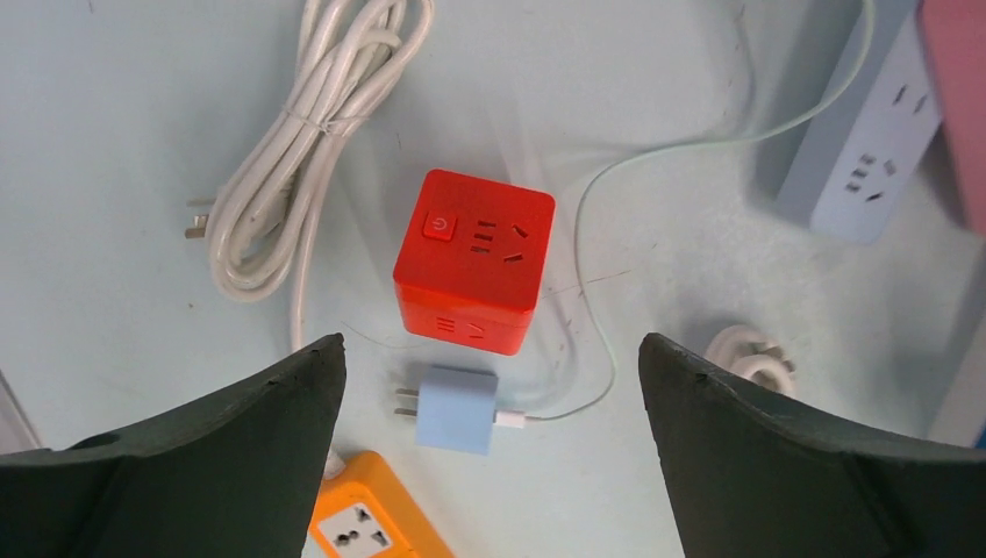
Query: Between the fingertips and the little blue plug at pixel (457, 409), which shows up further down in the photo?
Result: The little blue plug at pixel (457, 409)
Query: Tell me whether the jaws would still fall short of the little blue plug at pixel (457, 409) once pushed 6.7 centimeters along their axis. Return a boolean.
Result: False
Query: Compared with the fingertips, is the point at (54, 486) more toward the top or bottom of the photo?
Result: Bottom
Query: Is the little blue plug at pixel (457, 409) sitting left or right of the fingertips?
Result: left
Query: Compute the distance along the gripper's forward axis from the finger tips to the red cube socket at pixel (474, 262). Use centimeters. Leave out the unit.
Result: 5.7
